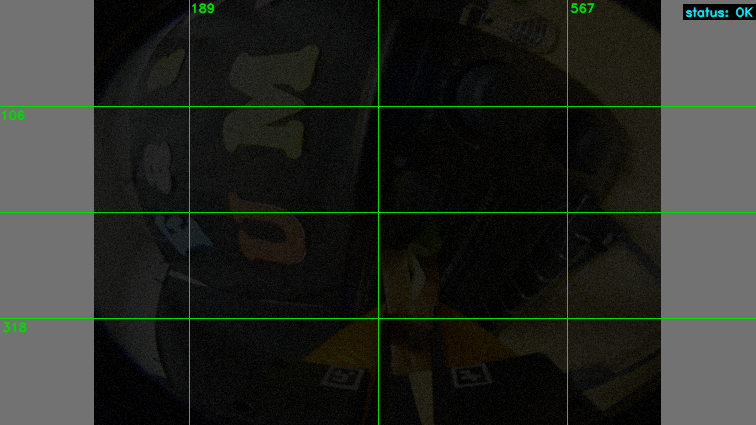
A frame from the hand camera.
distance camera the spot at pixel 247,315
779 mm.
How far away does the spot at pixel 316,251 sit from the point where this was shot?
720 mm.
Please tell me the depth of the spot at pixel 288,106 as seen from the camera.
510 mm.
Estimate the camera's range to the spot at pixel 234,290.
840 mm.
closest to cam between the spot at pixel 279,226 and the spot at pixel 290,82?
The spot at pixel 290,82.
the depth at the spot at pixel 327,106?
507 mm.
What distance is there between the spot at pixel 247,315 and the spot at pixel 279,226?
547 mm.
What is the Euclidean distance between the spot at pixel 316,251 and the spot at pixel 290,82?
592 mm.
